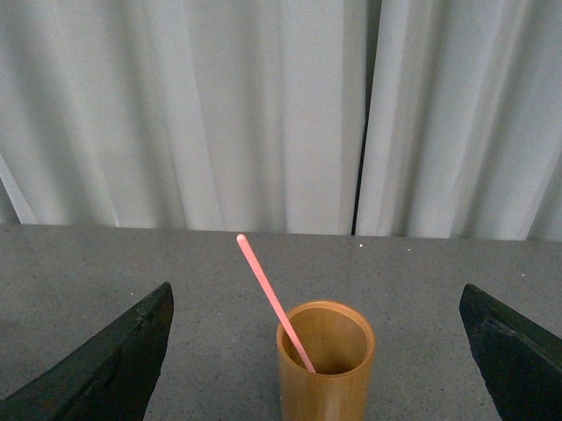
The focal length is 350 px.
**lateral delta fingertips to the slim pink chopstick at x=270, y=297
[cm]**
1.7 left

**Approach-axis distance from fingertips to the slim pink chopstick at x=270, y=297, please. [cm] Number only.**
13.0

